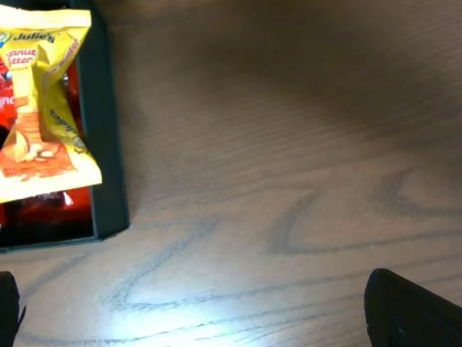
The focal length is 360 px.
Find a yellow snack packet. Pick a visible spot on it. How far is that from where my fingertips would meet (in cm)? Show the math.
Where the fingertips would meet: pixel (186, 299), depth ≈ 9.5 cm
Yellow snack packet: pixel (46, 164), depth ≈ 21.0 cm
Ahead = object depth − fingertip depth = 21.0 − 9.5 = 11.5 cm
Right of the fingertips ≈ -8.2 cm
Down from the fingertips ≈ -3.7 cm
Distance = √(ahead² + right² + down²) = √(11.5² + (-8.2)² + (-3.7)²) = 14.6 cm
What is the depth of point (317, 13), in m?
0.30
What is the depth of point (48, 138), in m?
0.20
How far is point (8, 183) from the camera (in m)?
0.21
